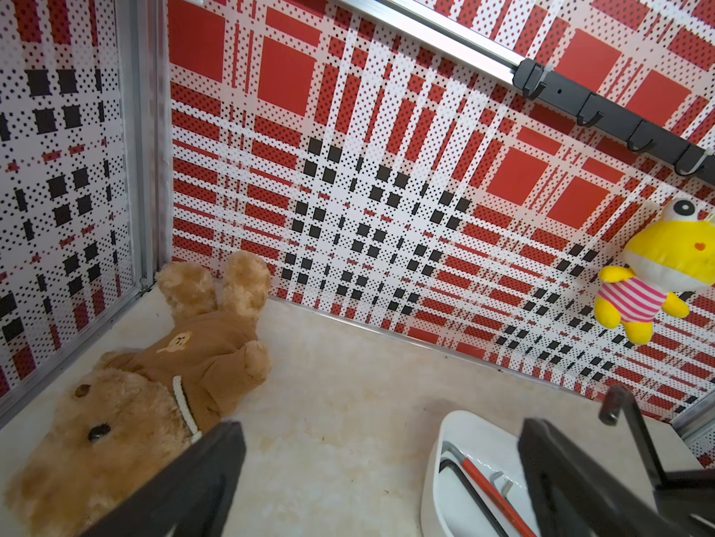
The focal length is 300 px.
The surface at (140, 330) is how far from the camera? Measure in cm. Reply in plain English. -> Maybe 45.6 cm.
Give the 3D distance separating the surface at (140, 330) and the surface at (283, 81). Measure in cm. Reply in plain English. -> It's about 38.6 cm.
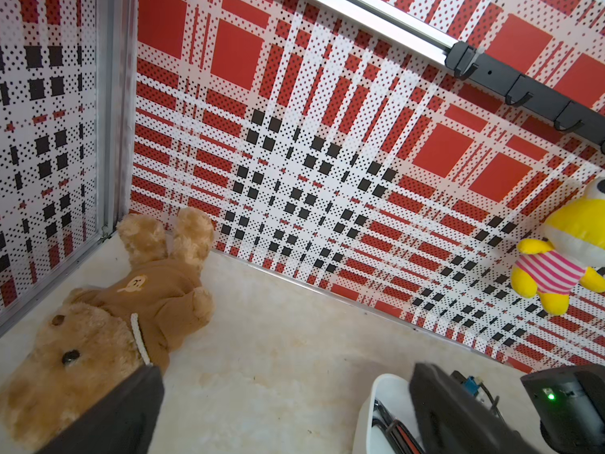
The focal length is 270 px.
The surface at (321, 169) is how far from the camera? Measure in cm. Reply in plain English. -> Maybe 50.4 cm.
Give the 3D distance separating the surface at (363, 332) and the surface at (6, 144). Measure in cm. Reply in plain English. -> It's about 62.2 cm.
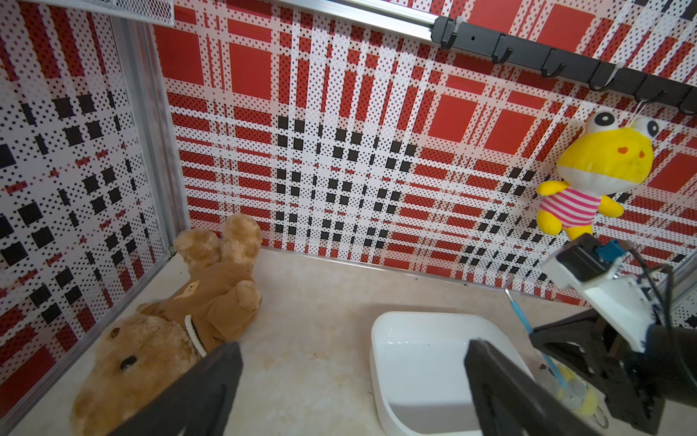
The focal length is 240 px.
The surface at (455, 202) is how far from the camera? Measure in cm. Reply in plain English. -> Maybe 55.6 cm.
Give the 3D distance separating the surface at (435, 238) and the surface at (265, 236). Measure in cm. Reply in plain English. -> It's about 42.4 cm.
